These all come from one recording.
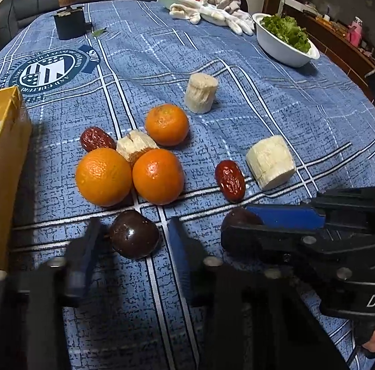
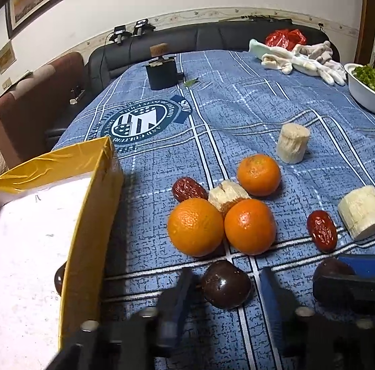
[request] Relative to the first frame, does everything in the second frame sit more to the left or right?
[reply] Right.
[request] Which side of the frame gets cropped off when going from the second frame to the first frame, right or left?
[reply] Left.
